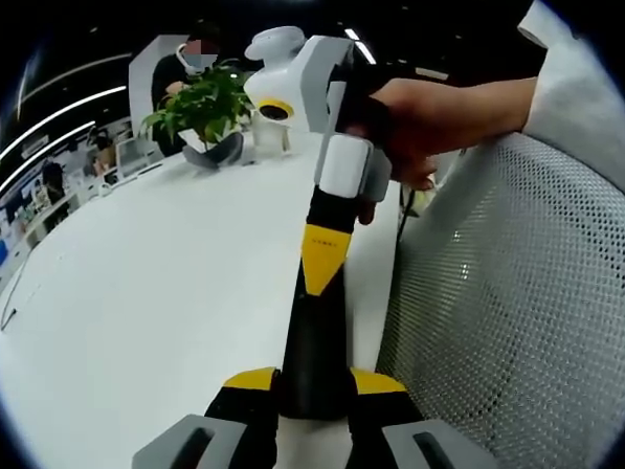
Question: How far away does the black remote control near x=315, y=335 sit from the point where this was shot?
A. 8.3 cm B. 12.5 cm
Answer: B

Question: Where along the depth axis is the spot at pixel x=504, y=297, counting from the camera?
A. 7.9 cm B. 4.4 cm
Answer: A

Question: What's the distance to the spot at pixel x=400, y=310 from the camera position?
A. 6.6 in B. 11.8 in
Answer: A

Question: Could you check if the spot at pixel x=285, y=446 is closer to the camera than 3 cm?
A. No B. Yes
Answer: A

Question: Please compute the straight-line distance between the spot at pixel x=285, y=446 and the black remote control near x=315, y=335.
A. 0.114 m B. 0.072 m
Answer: B

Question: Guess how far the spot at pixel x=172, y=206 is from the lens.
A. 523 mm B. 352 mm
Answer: B

